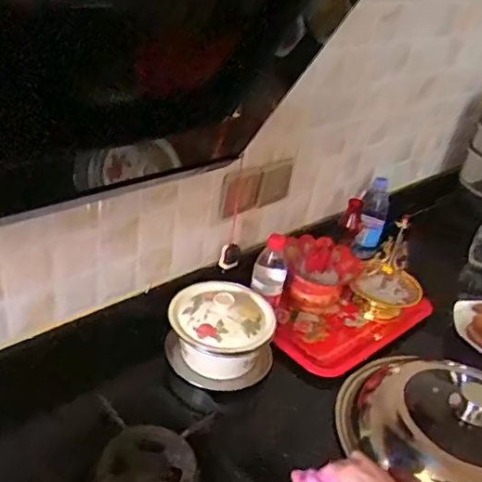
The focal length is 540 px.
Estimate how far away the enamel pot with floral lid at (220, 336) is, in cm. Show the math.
Endpoints: (166, 335), (273, 335)
Actual size ≈ 19.1 cm
Apparent size = 273 - 166 = 107 px
Depth = focal length · actual size / apparent size = 540 · 19.1 / 107 = 96.4 cm
